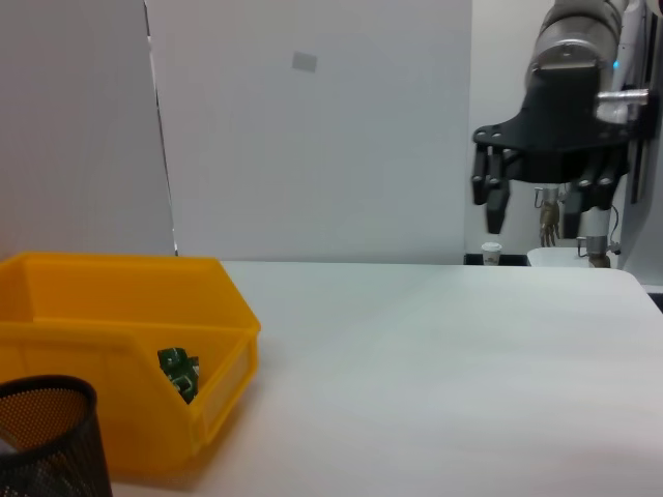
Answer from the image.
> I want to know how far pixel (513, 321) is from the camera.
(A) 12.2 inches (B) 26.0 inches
B
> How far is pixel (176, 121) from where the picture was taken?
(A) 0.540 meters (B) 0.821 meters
B
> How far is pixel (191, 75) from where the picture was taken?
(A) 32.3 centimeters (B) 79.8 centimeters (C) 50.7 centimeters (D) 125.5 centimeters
B
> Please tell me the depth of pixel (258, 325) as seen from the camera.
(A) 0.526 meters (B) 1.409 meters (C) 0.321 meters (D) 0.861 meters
A
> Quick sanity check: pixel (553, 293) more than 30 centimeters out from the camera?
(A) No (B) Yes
B
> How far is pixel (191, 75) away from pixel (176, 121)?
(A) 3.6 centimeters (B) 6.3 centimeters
B
